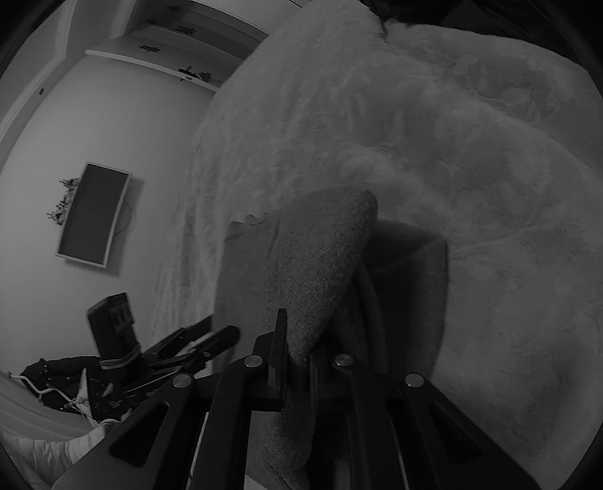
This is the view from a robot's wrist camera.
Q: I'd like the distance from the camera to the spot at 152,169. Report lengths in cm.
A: 138.2 centimetres
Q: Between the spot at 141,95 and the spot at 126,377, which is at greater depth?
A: the spot at 141,95
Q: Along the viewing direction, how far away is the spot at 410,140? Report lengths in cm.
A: 17.3 centimetres
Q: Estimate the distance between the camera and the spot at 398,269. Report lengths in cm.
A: 14.1 centimetres
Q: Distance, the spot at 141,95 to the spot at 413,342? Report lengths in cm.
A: 224.2 centimetres
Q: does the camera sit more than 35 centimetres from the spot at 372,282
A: no
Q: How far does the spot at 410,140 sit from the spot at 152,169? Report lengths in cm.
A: 175.1 centimetres
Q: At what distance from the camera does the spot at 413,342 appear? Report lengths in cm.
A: 12.6 centimetres
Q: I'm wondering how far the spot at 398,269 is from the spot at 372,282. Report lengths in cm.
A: 1.9 centimetres
